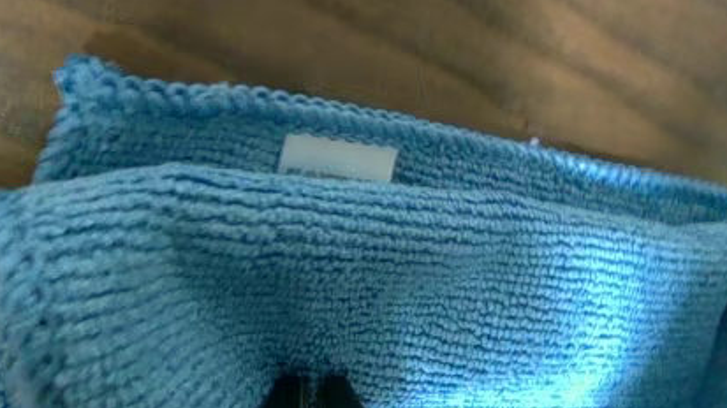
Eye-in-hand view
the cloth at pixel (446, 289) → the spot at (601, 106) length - 5cm
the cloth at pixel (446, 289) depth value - 9cm
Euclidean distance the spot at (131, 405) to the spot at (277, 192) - 3cm
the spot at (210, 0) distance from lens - 8cm
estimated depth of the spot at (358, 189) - 9cm
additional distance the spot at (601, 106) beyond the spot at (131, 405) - 5cm
